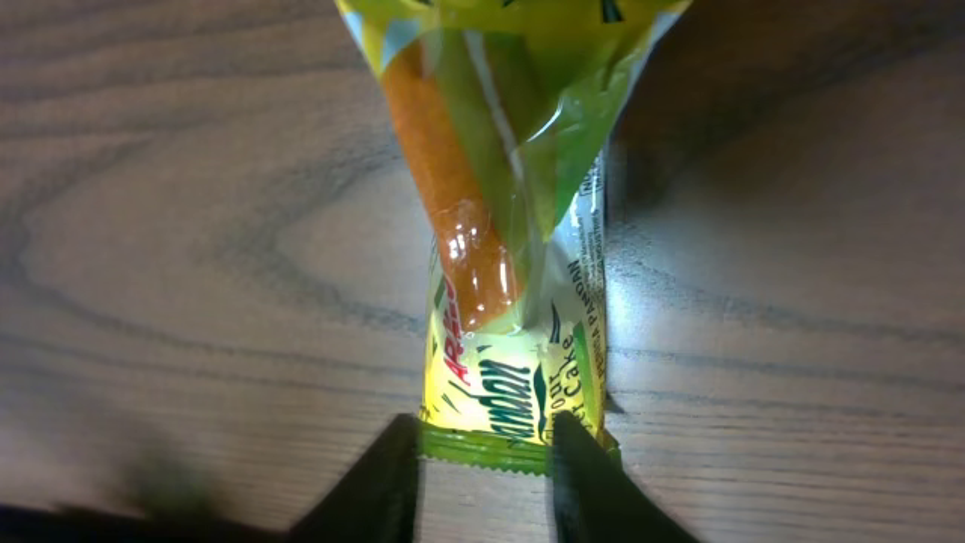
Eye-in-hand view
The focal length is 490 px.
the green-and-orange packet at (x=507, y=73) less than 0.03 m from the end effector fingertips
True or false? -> false
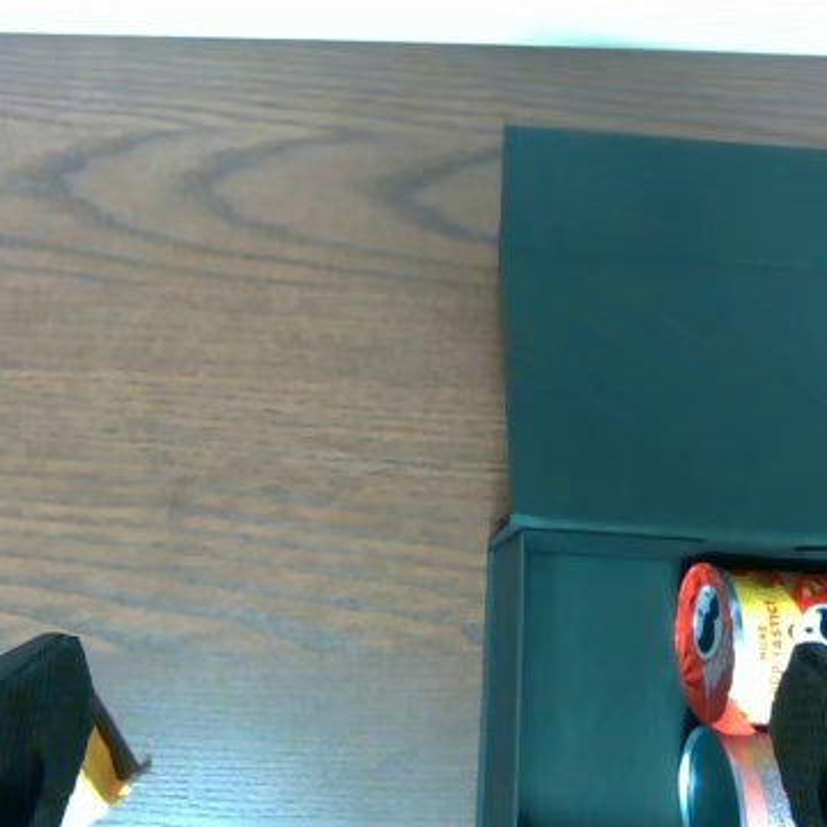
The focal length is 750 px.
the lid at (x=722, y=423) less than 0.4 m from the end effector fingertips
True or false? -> true
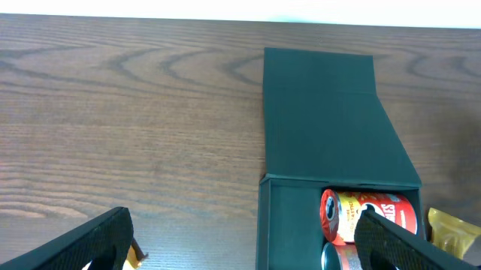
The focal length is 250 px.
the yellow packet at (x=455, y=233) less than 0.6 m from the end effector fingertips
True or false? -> true
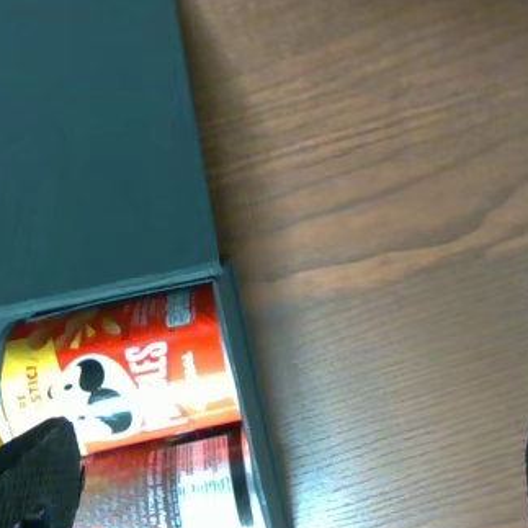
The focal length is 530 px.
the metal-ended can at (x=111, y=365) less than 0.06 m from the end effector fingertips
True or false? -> false
